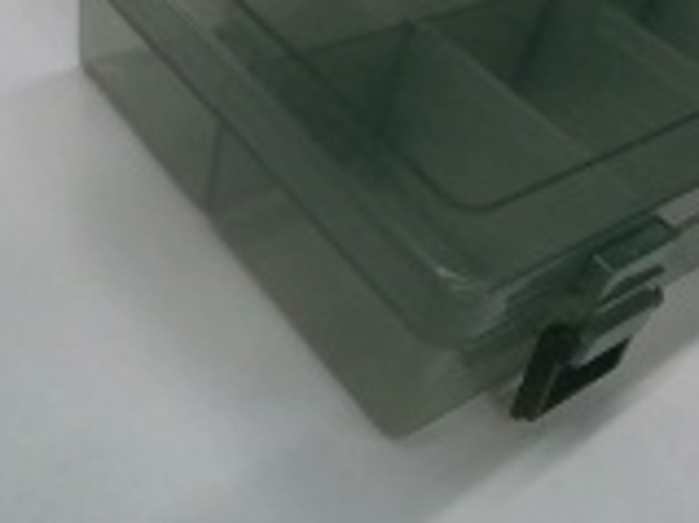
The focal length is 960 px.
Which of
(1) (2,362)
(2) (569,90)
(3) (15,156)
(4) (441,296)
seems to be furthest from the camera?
(2) (569,90)

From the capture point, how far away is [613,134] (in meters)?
0.193

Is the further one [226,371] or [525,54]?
[525,54]

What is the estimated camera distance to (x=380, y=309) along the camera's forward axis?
168 mm

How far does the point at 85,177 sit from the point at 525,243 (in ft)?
0.333

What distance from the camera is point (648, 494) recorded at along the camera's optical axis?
0.188m

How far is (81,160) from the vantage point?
0.694 feet

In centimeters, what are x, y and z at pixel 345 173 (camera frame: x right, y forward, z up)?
(-0.1, 15.9, 1.5)

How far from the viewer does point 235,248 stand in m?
0.202

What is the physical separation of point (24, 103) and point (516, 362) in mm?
127

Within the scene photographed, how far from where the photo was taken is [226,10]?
7.24 inches

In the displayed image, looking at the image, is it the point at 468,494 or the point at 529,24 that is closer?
the point at 468,494

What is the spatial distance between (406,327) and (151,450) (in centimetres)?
5.0

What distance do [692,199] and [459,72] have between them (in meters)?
0.049

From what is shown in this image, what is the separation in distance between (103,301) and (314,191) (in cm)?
5.2

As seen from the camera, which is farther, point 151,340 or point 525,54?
point 525,54

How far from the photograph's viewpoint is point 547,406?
0.189 m

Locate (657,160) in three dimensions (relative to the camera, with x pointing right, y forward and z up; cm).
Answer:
(5.6, 18.2, 1.9)

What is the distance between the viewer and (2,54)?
0.755 feet

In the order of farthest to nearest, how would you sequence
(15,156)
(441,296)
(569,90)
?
(569,90) > (15,156) > (441,296)

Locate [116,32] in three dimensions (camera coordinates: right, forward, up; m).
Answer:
(-0.053, 0.210, 0.052)

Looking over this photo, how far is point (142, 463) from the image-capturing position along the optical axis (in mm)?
166

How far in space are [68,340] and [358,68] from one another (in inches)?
2.99
